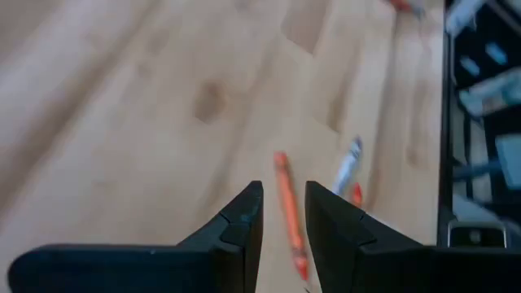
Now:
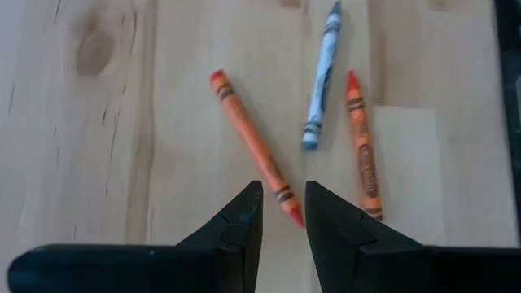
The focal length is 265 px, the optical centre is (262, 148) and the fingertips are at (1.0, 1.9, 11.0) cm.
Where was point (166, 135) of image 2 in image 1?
[235, 182]
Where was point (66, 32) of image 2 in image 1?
[198, 89]
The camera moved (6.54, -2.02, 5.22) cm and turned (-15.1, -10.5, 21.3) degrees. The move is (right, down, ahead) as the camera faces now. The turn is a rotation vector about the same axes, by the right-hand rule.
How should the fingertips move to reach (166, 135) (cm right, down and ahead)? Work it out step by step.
In image 1: (235, 182)
Lens distortion: small
With the camera's turn undone = (235, 182) rotated by (15.1, 10.5, -21.3) degrees = (284, 112)
Shift in x = 284 − 166 = 118 px
Pixels from centre = 284 − 262 = 22 px
Depth = (focal length × move right − pixels from centre × move ahead) ÷ shift = (265 × 6.54 − 22 × 5.22) ÷ 118 = (1733.1 − 114.84) ÷ 118 = 1618.26 ÷ 118 = 13.7 cm
Right of the camera = (x − centre x) × depth ÷ focal length = (166 − 262) × 13.7 ÷ 265 = -5.0 cm
Down from the camera = (y − centre y) × depth ÷ focal length = (135 − 148) × 13.7 ÷ 265 = -0.7 cm
From the fingertips = (right, down, depth) − fingertips = (-5.0, -0.7, 13.7) − (1.0, 1.9, 11.0) = (-6.0, -2.6, 2.7) cm
If I closed now, would that point be between the fingertips? no
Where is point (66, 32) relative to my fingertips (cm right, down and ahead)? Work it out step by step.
In image 1: (198, 89)
Lens distortion: small
With the camera's turn undone = (198, 89) rotated by (15.1, 10.5, -21.3) degrees = (213, 35)
Shift in x = 213 − 66 = 147 px
Pixels from centre = 213 − 262 = -49 px
Depth = (focal length × move right − pixels from centre × move ahead) ÷ shift = (265 × 6.54 − (-49) × 5.22) ÷ 147 = (1733.1 − (-255.78)) ÷ 147 = 1988.88 ÷ 147 = 13.5 cm
Right of the camera = (x − centre x) × depth ÷ focal length = (66 − 262) × 13.5 ÷ 265 = -10.0 cm
Down from the camera = (y − centre y) × depth ÷ focal length = (32 − 148) × 13.5 ÷ 265 = -5.9 cm
From the fingertips = (right, down, depth) − fingertips = (-10.0, -5.9, 13.5) − (1.0, 1.9, 11.0) = (-11.0, -7.8, 2.5) cm
If I closed now, would that point be between the fingertips? no
